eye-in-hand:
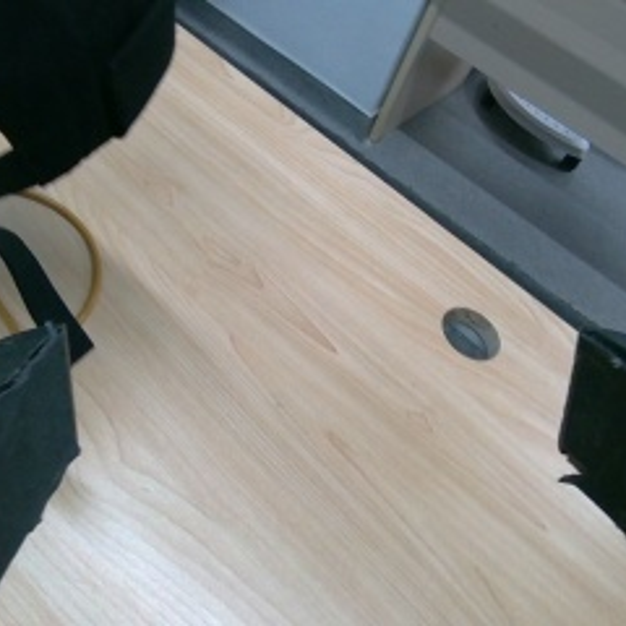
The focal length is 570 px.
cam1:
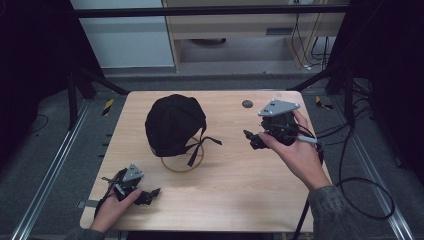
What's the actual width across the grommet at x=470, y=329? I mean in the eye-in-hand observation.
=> Approx. 5.0 centimetres.
